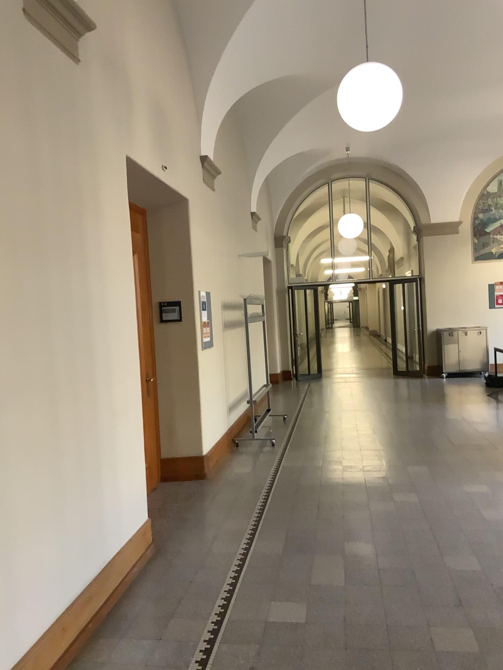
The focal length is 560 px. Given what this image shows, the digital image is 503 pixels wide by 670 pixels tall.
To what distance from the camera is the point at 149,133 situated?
14.1 feet

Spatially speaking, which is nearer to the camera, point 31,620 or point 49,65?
point 31,620

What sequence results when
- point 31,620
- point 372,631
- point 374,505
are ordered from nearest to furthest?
point 31,620 → point 372,631 → point 374,505

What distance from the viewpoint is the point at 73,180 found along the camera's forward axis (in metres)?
2.94

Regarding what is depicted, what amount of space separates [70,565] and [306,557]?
1.50 metres

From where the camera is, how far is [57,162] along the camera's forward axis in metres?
2.77

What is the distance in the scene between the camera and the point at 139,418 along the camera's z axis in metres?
3.81

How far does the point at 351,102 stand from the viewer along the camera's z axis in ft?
13.6

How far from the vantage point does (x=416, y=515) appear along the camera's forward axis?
13.4ft

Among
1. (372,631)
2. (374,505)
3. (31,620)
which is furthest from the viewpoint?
(374,505)

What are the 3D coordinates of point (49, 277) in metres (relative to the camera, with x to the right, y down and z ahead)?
(-0.95, -0.24, 2.63)

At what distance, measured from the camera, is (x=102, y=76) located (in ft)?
11.2

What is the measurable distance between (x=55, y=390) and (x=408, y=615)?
6.84ft

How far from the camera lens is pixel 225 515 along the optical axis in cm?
433

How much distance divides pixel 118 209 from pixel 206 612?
240 centimetres

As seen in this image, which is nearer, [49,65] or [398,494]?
[49,65]

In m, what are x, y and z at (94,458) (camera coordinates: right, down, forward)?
(-0.85, 0.71, 3.03)

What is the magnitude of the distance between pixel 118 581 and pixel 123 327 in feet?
4.86

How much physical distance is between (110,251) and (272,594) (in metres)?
2.18

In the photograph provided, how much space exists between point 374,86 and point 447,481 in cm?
323

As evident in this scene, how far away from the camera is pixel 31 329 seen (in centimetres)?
246

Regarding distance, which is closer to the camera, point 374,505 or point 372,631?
point 372,631

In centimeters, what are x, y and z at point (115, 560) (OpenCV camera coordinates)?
(-77, 133, 319)
